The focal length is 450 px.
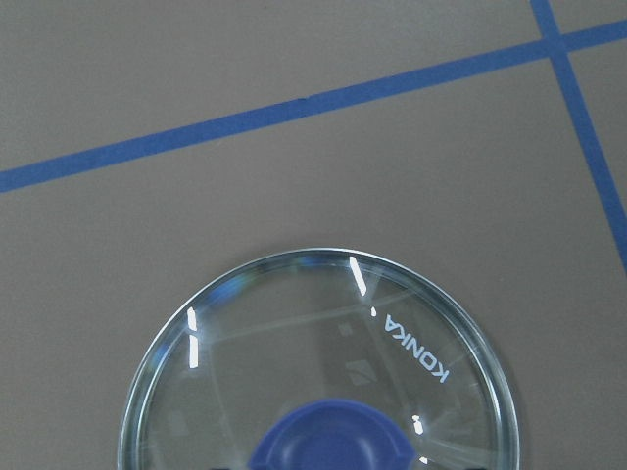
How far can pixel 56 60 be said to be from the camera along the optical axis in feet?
0.734

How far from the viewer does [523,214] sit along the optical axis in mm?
226

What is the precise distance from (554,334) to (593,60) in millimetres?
144

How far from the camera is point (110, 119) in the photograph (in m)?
0.222

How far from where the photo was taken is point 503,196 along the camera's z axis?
0.227 m

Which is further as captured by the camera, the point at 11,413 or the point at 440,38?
the point at 440,38

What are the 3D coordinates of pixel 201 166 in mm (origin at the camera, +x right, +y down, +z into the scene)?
(-55, -34, 221)

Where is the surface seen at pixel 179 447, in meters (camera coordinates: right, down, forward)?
(-0.060, 0.095, 0.205)

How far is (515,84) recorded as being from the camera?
0.767ft

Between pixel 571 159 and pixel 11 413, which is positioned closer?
pixel 11 413

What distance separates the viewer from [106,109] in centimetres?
22.2

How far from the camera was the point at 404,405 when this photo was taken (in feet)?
0.696

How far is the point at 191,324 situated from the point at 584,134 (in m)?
0.218

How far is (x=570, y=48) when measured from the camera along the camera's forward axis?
238 mm

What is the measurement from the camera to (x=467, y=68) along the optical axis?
0.766 ft

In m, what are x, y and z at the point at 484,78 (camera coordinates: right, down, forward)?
(0.088, -0.081, 0.233)

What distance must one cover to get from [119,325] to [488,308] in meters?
0.175

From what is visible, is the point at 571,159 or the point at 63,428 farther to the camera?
the point at 571,159

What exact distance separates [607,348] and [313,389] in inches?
5.69

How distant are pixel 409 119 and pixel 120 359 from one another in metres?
0.180

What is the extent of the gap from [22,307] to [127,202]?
0.224 ft
